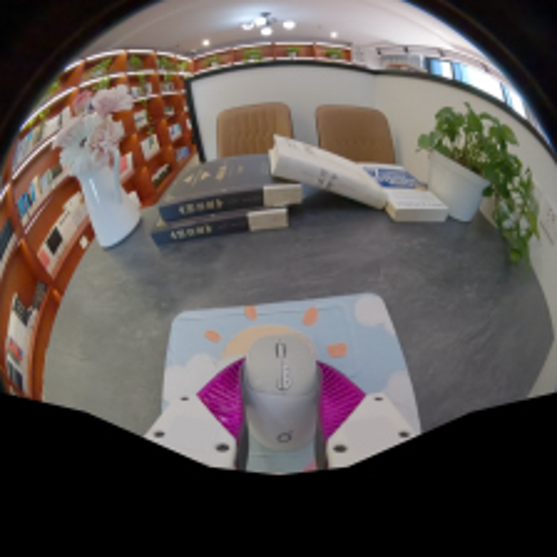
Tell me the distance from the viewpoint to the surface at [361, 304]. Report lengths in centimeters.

Approximately 24.0 centimeters.

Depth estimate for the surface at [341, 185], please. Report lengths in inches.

12.6 inches, roughly.

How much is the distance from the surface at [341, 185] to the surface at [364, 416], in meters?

Around 0.329 meters, point to point.

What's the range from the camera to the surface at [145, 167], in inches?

Estimated at 70.8 inches.

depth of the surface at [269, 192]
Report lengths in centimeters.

About 31.4 centimeters.

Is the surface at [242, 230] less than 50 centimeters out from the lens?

yes

